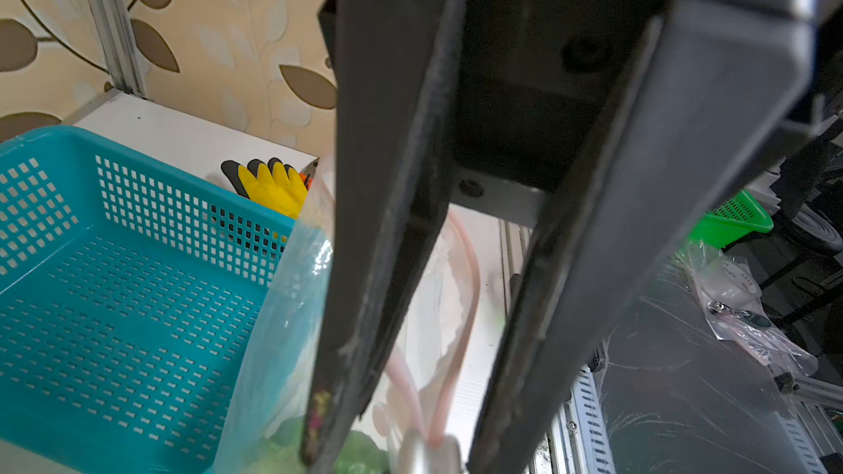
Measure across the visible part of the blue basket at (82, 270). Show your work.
Real size ≈ 28.3 cm
Edges: (9, 441), (130, 149)
Size in the image = √((130 − 9)² + (441 − 149)²) = 316 px
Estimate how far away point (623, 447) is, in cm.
45.9
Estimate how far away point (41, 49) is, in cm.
51.0
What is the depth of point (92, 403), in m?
0.336
